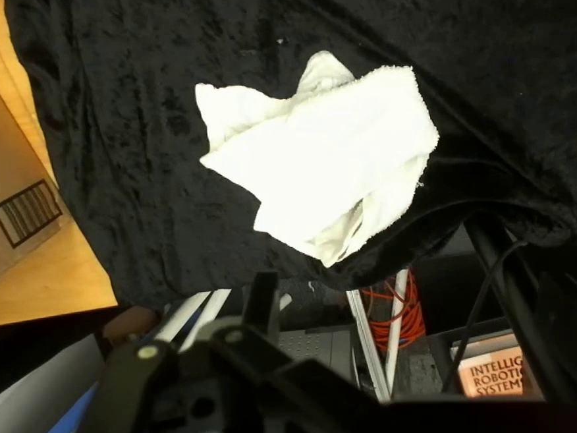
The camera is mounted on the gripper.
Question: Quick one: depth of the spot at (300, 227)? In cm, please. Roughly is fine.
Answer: 43 cm

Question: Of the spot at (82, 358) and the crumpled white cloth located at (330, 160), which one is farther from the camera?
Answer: the spot at (82, 358)

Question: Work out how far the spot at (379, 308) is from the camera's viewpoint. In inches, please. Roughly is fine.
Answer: 58 in

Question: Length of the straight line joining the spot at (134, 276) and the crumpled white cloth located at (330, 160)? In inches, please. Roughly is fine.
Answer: 10 in

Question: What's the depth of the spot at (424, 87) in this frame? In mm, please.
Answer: 400 mm

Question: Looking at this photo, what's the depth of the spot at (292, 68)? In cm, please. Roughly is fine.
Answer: 41 cm

